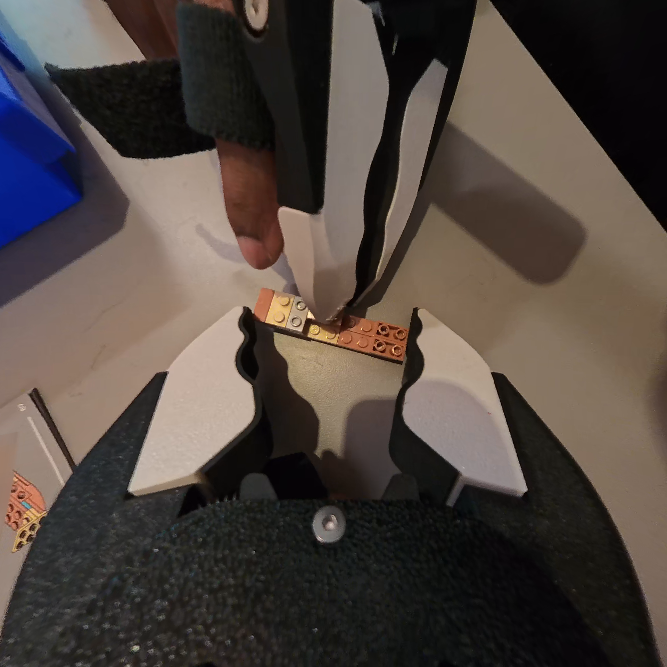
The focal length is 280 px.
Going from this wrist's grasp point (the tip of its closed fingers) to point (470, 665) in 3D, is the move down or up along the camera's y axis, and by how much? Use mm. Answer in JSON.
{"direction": "down", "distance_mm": 54}

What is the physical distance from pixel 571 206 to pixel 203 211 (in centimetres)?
20.4

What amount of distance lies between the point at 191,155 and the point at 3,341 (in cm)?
14.0

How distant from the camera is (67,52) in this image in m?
0.180

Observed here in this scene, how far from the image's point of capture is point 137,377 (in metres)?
0.140

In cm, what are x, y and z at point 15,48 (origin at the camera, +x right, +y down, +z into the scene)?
(-20.6, -18.5, 18.2)

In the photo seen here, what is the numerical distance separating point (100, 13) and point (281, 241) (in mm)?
245

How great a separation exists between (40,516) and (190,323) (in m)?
0.107

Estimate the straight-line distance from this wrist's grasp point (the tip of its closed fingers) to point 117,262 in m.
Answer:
0.121

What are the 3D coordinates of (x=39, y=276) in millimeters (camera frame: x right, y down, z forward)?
(-159, -31, 151)

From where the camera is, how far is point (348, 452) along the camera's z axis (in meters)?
0.132

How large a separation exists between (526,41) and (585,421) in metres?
0.233

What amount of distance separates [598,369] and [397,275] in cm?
10.8

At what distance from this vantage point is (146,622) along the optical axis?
0.127 ft

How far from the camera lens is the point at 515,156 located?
16.1 centimetres

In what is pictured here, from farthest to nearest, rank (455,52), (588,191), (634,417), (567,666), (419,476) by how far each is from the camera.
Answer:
(588,191) > (634,417) > (455,52) > (419,476) > (567,666)

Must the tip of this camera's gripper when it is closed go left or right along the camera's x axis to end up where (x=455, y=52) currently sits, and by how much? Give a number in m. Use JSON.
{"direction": "right", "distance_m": 0.043}

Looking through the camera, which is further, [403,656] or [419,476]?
[419,476]

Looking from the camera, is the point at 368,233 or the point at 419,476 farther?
the point at 368,233

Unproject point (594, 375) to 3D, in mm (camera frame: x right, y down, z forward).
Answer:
(128, 20, 137)

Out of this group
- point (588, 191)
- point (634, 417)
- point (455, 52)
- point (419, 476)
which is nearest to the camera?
point (419, 476)

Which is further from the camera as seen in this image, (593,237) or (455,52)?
(593,237)

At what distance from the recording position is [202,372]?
8.6cm

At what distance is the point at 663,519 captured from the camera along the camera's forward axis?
0.124m

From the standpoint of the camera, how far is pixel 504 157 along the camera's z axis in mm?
161

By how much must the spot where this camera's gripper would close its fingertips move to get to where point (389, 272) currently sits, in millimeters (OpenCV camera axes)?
(30, -21, 6)

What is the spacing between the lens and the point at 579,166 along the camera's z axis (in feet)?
0.520
